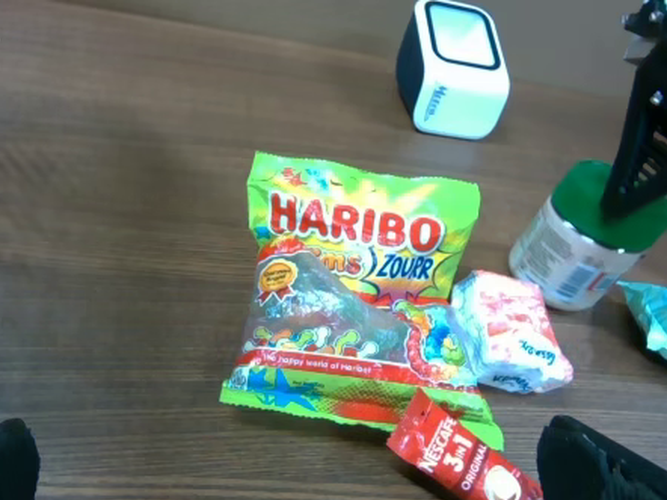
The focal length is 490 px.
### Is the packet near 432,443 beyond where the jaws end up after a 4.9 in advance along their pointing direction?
No

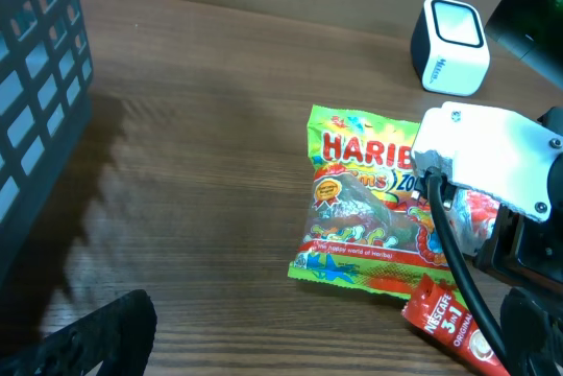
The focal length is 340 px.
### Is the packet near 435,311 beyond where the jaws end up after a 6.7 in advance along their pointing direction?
No

